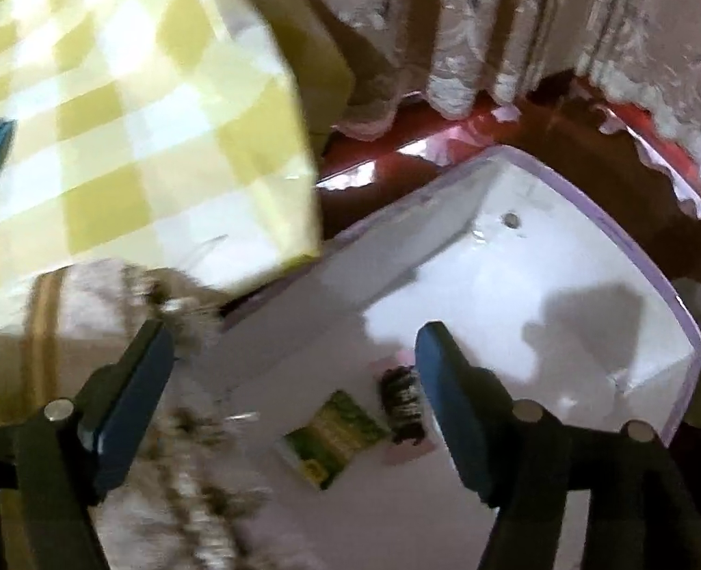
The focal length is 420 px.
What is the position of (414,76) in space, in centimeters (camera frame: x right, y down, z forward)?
(17.2, -51.3, 95.6)

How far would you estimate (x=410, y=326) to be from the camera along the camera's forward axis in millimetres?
359

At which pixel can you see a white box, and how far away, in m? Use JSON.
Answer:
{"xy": [562, 258], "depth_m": 0.350}

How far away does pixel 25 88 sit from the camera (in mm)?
275

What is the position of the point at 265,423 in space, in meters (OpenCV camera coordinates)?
(-0.060, 0.103, 0.294)

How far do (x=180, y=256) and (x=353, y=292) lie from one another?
0.141 metres

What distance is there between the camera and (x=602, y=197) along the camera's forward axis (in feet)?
3.787

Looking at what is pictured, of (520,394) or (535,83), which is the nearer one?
(520,394)

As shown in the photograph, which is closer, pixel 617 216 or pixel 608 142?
pixel 617 216

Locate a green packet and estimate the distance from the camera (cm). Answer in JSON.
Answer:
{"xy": [336, 436], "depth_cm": 29.1}

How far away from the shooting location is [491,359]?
352 millimetres

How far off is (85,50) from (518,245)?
1.489 feet

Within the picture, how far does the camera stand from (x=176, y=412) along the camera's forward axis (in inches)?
5.72

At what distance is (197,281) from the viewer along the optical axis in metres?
0.211

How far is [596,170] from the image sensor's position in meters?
1.210

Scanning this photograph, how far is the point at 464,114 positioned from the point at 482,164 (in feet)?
2.738

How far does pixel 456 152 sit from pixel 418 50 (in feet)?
1.312

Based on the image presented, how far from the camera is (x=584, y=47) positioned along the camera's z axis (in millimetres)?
1166

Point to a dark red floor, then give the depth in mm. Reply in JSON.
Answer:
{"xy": [596, 120], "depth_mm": 1337}

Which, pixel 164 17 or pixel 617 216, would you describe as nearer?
pixel 164 17

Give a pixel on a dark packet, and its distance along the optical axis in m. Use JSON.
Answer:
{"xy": [397, 395], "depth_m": 0.294}
